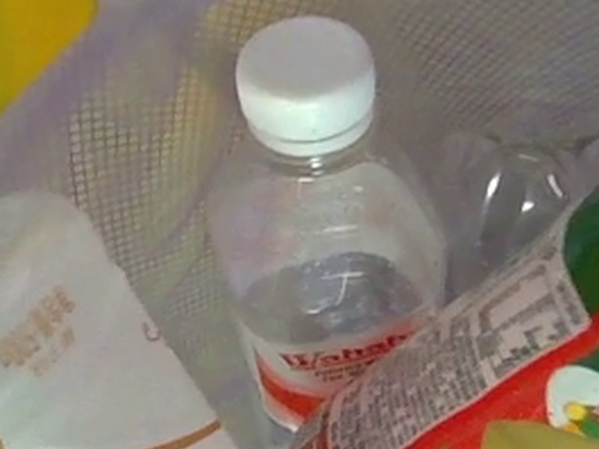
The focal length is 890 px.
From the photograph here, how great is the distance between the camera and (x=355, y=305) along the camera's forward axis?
232 millimetres

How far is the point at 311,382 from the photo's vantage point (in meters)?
0.248

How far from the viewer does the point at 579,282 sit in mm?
172

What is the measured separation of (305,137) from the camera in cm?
20.2

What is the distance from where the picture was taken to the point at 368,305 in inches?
9.15

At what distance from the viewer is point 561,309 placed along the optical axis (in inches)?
6.83

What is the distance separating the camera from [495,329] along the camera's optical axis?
0.611 feet

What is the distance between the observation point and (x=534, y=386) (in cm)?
17.6

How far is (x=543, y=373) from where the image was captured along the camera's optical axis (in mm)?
174

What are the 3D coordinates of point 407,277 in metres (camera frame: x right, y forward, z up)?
(0.027, 0.232, -0.013)
